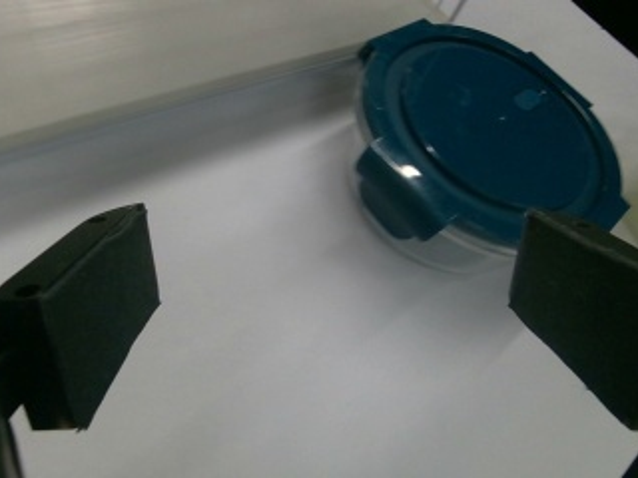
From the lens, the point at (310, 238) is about 24 centimeters away.
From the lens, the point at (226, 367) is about 20 centimeters away.
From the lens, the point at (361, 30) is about 32 centimeters away.
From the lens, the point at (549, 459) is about 22 centimeters away.
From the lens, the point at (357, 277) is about 24 centimeters away.
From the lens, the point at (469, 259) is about 25 centimeters away.
